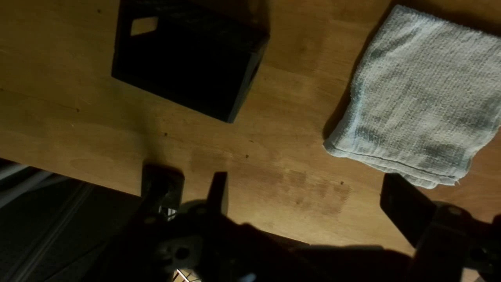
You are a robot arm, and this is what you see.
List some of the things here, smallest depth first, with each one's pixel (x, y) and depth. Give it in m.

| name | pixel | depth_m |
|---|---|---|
| white cloth | [426, 91] | 0.372 |
| black plastic box | [199, 58] | 0.388 |

